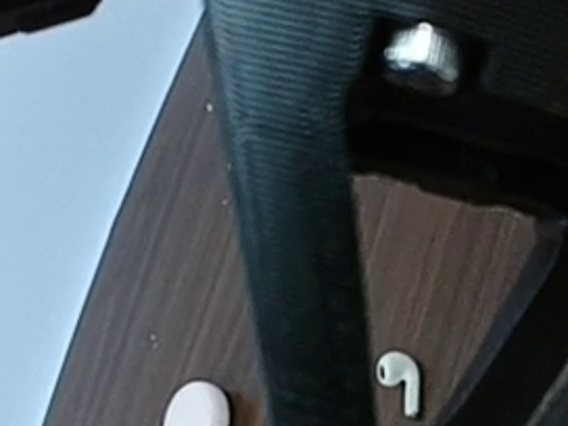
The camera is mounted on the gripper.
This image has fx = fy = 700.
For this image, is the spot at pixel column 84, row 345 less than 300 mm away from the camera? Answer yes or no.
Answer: No
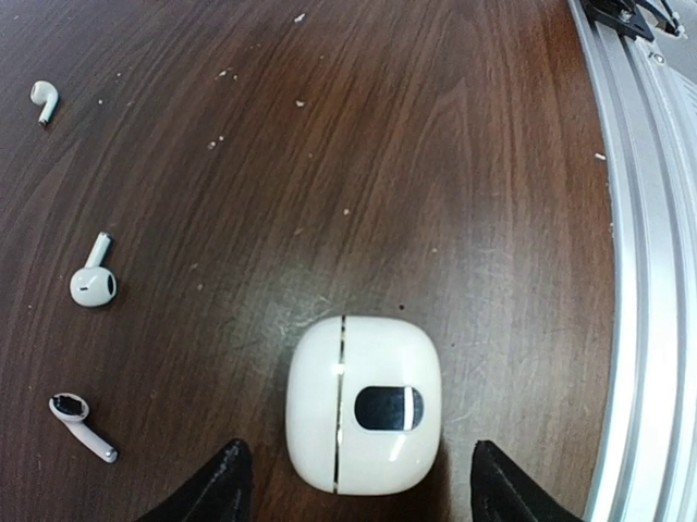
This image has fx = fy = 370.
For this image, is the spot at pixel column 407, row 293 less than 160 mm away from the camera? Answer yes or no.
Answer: Yes
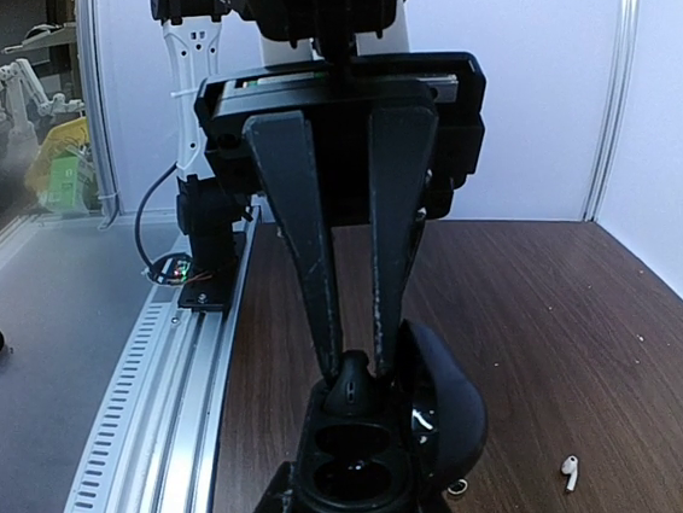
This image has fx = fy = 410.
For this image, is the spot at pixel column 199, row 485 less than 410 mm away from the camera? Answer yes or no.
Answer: Yes
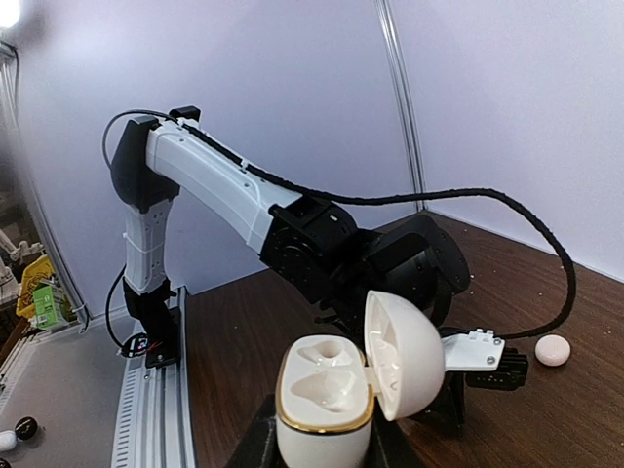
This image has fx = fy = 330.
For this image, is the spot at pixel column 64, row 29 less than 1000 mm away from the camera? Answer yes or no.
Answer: Yes
